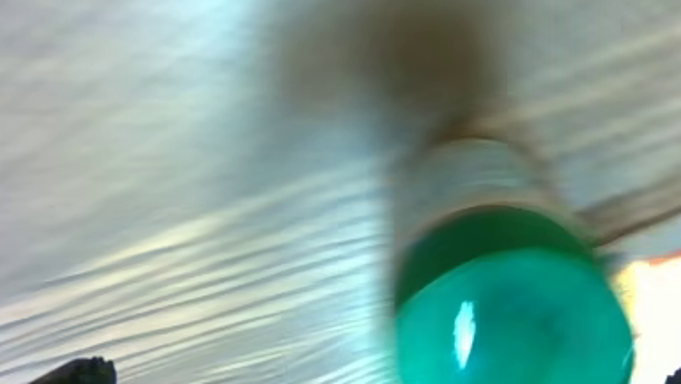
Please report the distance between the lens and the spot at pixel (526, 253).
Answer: 12.6 centimeters
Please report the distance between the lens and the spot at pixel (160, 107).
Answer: 21.6 centimeters
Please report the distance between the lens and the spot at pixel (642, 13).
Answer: 18.8 centimeters
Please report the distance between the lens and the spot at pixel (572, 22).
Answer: 19.1 centimeters
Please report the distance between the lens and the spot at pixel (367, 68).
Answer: 20.4 centimeters
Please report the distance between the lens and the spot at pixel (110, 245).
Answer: 24.1 centimeters
